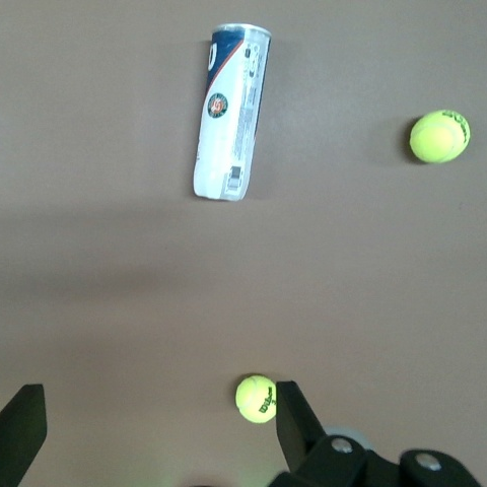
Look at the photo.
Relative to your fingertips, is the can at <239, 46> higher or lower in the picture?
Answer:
Higher.
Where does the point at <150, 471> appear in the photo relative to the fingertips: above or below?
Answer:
Below.
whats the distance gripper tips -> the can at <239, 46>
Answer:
Roughly 0.429 meters.
